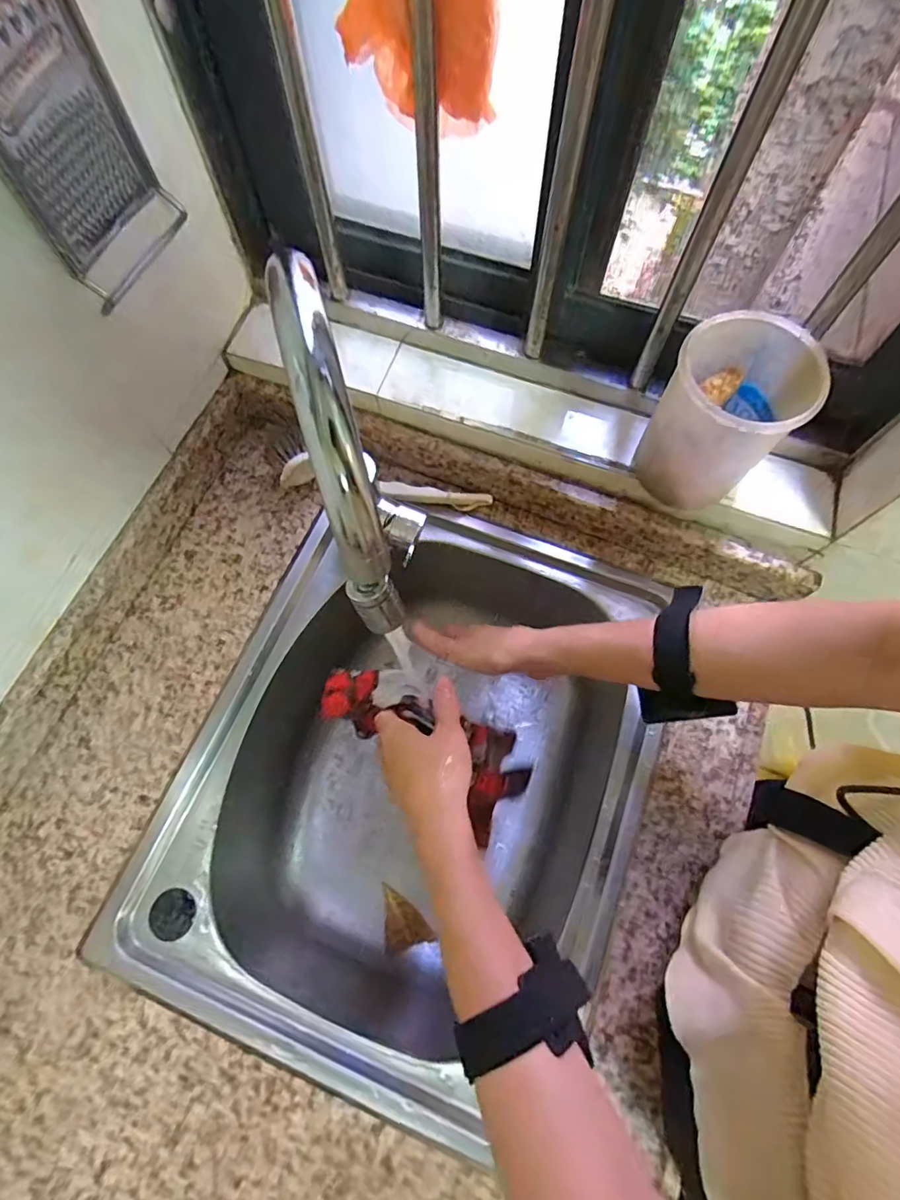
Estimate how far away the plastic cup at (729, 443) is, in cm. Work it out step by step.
Edge pixels: (638, 480), (805, 329)
Actual size ≈ 17.9 cm
Size in the image = sqrt((805 - 638)^2 + (480 - 329)^2) = 225 px
Focal length ≈ 530 px
Distance from the camera = focal length * actual size / size in the image = 530 * 17.9 / 225 = 42.2 cm
